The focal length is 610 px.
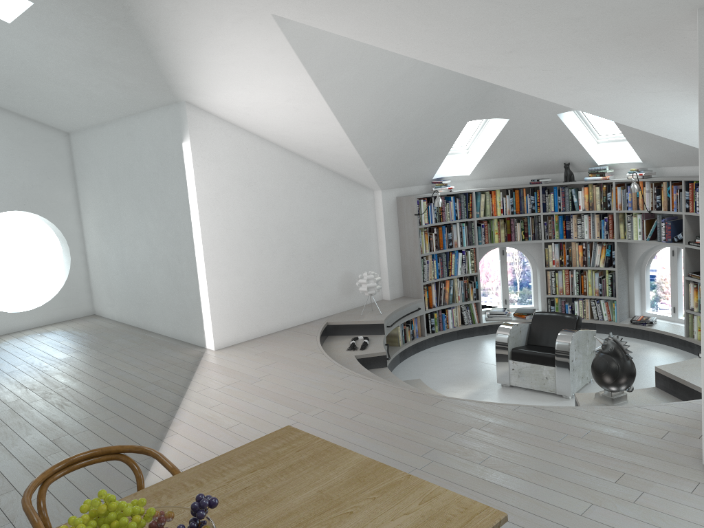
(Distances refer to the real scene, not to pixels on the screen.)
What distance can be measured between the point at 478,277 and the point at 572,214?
1.51 metres

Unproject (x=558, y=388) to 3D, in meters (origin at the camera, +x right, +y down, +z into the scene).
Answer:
(2.10, 1.45, 6.19)

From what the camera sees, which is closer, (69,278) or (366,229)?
(366,229)

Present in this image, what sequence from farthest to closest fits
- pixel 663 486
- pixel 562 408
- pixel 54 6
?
pixel 54 6, pixel 562 408, pixel 663 486

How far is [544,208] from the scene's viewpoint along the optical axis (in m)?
8.36

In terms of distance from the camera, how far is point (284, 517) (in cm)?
180

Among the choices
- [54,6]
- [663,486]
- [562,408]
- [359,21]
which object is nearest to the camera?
[663,486]

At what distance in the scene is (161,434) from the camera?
4.43 meters

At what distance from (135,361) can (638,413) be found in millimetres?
4725

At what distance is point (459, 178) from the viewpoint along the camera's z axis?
855 cm

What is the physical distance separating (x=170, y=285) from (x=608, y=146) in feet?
19.0

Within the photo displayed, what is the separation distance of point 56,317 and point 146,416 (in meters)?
4.53

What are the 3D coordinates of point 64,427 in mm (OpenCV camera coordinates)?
(-2228, 1411, 4719)

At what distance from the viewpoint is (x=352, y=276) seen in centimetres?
784

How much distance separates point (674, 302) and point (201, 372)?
19.5 feet

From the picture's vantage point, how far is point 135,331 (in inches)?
301

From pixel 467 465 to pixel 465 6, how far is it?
2.68 meters

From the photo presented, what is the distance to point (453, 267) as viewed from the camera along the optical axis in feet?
27.4

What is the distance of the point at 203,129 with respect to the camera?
631 centimetres

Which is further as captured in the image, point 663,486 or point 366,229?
point 366,229

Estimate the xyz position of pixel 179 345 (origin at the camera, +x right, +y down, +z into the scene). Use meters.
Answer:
(-1.93, 1.12, 6.81)

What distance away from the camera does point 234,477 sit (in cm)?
207

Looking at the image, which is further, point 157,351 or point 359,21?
point 157,351
